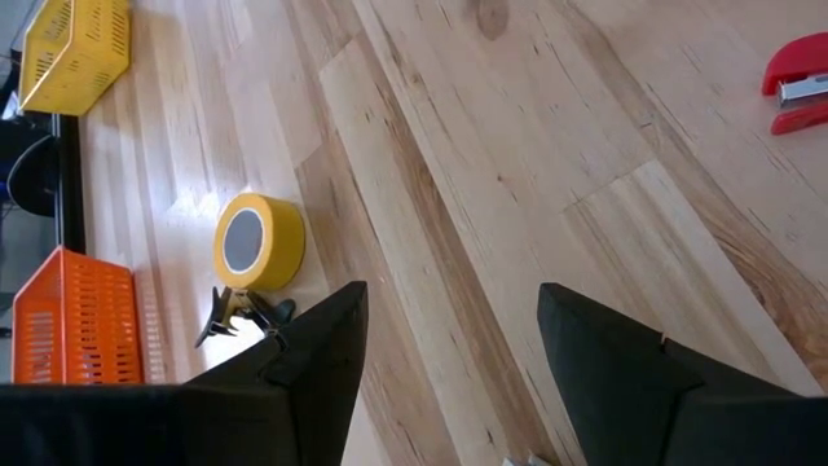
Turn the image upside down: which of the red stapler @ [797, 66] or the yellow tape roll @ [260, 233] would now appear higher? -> the yellow tape roll
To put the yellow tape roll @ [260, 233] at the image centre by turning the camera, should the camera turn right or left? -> left
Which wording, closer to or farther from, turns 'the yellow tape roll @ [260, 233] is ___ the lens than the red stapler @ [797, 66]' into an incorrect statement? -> closer to
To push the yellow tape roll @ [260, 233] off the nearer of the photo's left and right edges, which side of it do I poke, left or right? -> right
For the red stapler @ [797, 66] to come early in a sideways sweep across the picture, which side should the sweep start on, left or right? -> right
